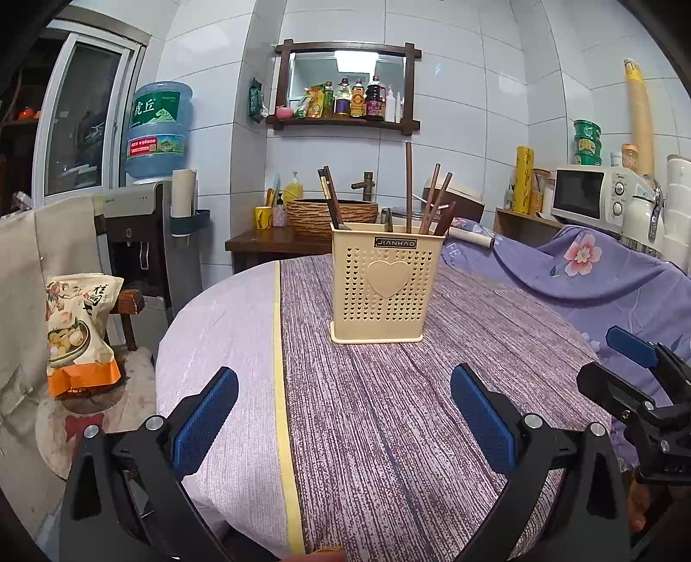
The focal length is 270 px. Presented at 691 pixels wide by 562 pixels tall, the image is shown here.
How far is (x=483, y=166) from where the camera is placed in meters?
1.191

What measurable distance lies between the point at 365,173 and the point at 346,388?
1.127 m

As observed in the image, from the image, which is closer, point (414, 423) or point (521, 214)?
point (414, 423)

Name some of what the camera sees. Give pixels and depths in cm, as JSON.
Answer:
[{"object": "cloth-covered worktop", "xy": [389, 411], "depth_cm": 24.3}, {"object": "cream utensil holder", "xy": [388, 288], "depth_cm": 33.0}]

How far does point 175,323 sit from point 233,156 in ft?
2.672

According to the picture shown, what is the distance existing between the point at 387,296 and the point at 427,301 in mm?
59

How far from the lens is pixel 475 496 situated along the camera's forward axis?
144 mm

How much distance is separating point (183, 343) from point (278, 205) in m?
0.997

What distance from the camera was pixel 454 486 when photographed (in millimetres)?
157

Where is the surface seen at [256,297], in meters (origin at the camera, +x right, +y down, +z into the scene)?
(-0.165, 0.012, 0.477)

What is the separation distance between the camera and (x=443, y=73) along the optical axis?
3.286 feet

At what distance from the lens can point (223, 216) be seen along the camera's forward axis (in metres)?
0.965

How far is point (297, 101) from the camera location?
1120mm

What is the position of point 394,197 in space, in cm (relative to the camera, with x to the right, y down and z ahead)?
(25.3, -48.1, 129.0)

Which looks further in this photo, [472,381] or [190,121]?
[190,121]

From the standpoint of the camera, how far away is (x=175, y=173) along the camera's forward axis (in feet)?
2.259

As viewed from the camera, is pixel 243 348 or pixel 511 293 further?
pixel 511 293

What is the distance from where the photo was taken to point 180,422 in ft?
0.215
